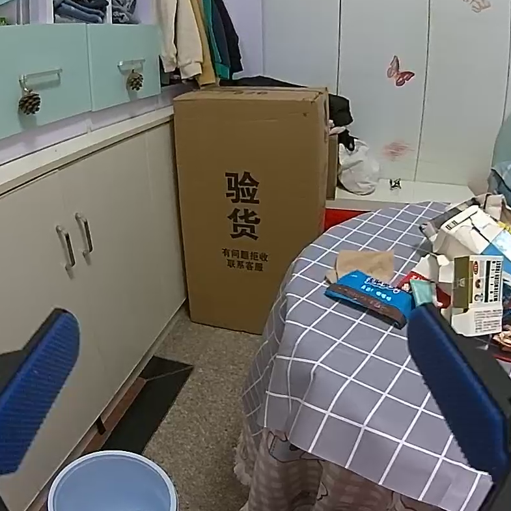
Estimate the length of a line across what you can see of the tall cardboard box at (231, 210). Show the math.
Physical size ≈ 45.1 cm
Edges: (181, 212), (323, 209)
Apparent size = √((323 - 181)² + (212 - 209)²) = 142 px
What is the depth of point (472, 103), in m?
1.524
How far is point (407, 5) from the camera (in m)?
1.467
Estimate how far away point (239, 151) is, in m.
1.162
